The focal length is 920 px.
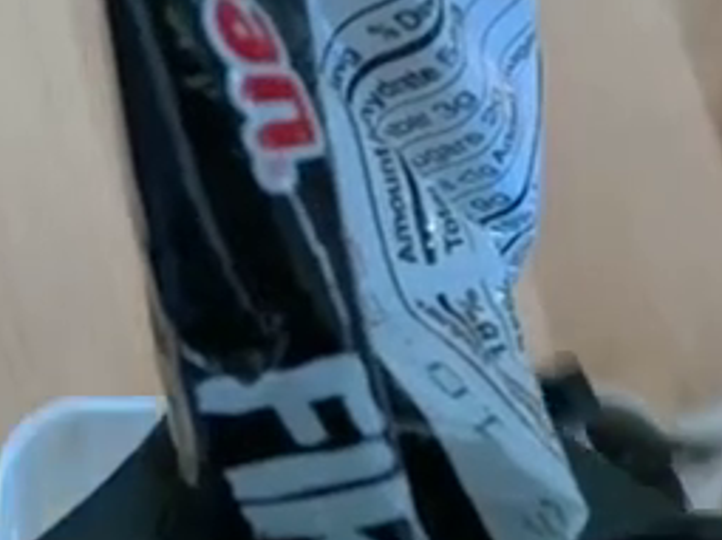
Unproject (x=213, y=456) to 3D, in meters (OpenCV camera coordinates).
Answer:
(-0.010, 0.013, 0.062)

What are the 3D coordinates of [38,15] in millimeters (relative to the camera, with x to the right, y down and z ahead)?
(-114, -90, 308)

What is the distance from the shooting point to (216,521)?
0.204 ft

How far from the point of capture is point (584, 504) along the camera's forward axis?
68 millimetres

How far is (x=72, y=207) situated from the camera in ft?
1.013

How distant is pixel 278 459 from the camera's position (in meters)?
0.061

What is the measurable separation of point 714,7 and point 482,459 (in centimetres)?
35.7

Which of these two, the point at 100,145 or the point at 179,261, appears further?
the point at 100,145

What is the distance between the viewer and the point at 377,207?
0.066 meters

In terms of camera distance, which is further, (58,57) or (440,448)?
(58,57)

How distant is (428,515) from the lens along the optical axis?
6.5cm

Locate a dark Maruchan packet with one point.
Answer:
(327, 142)

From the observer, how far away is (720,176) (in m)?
0.377

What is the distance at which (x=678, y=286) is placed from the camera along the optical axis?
36.9cm

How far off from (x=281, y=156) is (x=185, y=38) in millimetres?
10

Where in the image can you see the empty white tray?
(72,467)
